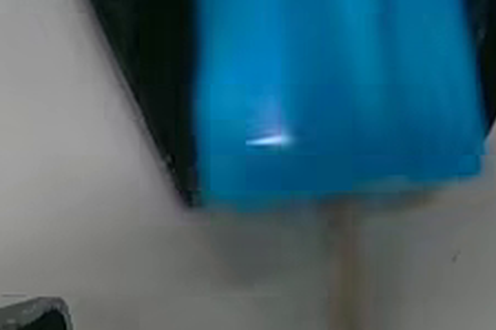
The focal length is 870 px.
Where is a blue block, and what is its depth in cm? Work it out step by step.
Pixel: (337, 67)
Edge pixels: (199, 63), (467, 31)
Size in the image = sqrt((467 - 199)^2 + (63 - 31)^2) = 270 px
Physical size: about 2.9 cm
Depth = focal length * physical size / size in the image = 870 * 2.9 / 270 = 9.3 cm
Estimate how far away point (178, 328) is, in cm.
10.8
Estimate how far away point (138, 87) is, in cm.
9.1
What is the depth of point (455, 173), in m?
0.09
